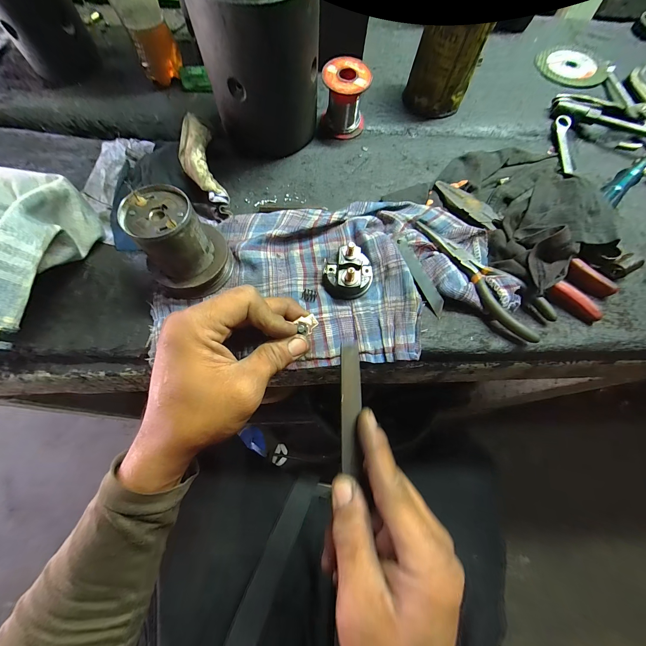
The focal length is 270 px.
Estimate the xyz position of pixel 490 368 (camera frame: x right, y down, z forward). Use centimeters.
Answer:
(17.3, 4.7, 28.0)

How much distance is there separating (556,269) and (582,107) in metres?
0.266

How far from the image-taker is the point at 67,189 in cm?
23.9

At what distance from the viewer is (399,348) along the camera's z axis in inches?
9.44

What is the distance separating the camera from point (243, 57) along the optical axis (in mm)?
228

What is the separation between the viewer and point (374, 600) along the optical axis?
0.476ft

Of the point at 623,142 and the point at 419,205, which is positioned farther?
the point at 623,142

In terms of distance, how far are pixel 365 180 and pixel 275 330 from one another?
0.225 meters

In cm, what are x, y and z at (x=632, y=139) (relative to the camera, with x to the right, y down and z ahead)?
(41.4, -24.6, 36.3)

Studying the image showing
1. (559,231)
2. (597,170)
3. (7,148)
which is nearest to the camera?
(559,231)

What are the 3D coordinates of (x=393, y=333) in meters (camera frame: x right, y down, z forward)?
(0.064, 0.010, 0.244)

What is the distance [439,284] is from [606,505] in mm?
1364

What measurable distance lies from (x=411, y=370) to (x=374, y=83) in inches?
15.49

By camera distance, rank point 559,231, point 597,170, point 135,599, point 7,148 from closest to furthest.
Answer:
1. point 135,599
2. point 559,231
3. point 7,148
4. point 597,170

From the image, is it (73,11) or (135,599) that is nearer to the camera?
(135,599)

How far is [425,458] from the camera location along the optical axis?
2.110ft

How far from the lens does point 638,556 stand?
910 millimetres

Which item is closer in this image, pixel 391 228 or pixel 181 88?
pixel 391 228

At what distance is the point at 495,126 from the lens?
357 mm

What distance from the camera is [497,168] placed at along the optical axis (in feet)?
1.057

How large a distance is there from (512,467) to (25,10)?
180.2 centimetres

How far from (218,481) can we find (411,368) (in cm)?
33.0

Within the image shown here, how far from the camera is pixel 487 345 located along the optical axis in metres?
0.247
